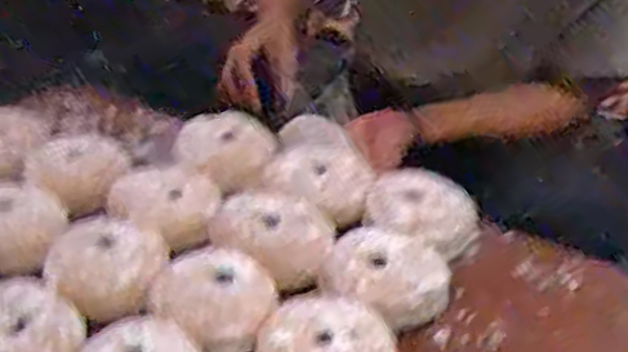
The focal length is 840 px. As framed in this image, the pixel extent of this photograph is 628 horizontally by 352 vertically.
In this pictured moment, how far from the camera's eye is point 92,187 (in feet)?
2.196

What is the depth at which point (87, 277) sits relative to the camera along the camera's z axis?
0.555 metres

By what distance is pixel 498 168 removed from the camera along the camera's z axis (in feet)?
3.371

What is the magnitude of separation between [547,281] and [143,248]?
316 mm

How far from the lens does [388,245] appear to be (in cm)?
60.9

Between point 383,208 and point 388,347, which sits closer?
point 388,347

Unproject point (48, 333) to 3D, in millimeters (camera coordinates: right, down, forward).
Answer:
(-169, 100, 525)

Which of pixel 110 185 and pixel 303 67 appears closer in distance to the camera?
pixel 110 185

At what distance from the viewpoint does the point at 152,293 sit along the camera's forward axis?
55.0 centimetres

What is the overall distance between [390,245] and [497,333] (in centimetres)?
9.9

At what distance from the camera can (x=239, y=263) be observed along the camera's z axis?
1.878 ft

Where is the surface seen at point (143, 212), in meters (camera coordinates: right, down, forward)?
(-0.133, 0.028, 0.649)

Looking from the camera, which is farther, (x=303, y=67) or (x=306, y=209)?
(x=303, y=67)

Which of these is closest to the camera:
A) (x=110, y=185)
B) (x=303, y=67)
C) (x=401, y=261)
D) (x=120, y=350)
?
(x=120, y=350)

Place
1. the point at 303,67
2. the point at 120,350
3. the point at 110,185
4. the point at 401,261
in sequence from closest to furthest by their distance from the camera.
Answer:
1. the point at 120,350
2. the point at 401,261
3. the point at 110,185
4. the point at 303,67

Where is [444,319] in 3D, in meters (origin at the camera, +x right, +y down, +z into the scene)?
(0.092, 0.102, 0.602)

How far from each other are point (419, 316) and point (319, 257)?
85 mm

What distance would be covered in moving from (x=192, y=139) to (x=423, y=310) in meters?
0.258

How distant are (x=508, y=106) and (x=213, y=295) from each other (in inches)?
20.80

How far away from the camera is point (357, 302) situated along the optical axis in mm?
564

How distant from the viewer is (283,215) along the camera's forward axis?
0.634 meters

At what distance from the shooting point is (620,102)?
163.4 cm

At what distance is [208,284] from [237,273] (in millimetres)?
22
